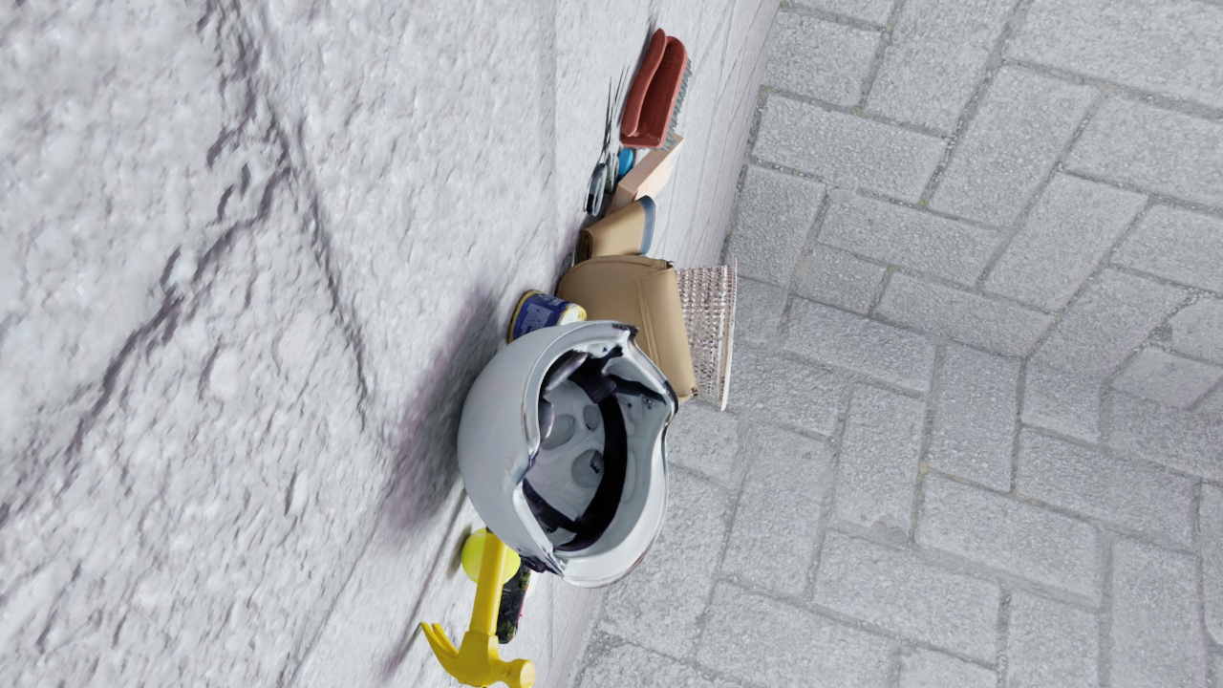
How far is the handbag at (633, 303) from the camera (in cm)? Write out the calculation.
Edges: (559, 280), (694, 393)
Actual span across the line of sight ≈ 21.0 cm
Apparent span = √((694 - 559)² + (393 - 280)²) = 176 px
Focal length ≈ 880 px
Depth = focal length × actual span / apparent span = 880 × 21.0 / 176 = 105.0 cm
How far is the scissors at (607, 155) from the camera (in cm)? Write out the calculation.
Edges: (625, 68), (596, 218)
Actual span across the line of sight ≈ 18.0 cm
Apparent span = √((625 - 596)² + (218 - 68)²) = 153 px
Depth = focal length × actual span / apparent span = 880 × 18.0 / 153 = 103.5 cm
